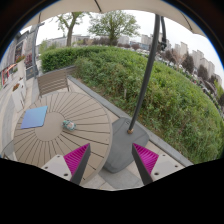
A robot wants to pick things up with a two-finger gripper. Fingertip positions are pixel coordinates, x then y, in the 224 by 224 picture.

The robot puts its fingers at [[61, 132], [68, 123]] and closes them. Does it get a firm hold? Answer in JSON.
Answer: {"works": false, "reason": "finger_hits_object"}

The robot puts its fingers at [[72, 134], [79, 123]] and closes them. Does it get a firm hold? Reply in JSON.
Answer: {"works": false, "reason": "misses"}

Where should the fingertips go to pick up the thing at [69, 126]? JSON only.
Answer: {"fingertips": [[65, 130], [72, 120]]}

